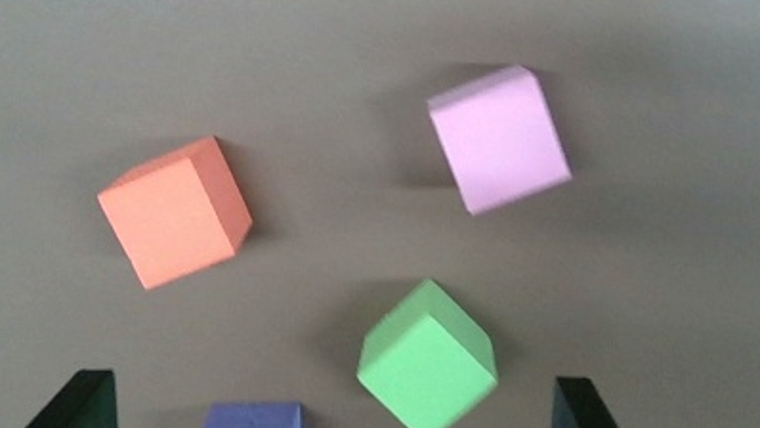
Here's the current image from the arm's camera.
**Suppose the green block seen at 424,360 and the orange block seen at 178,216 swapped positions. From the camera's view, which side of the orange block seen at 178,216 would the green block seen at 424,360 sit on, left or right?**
left

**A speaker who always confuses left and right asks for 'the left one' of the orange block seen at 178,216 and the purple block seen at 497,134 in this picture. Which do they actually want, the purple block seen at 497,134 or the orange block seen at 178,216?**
the purple block

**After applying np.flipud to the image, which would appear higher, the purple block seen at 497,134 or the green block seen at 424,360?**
the green block

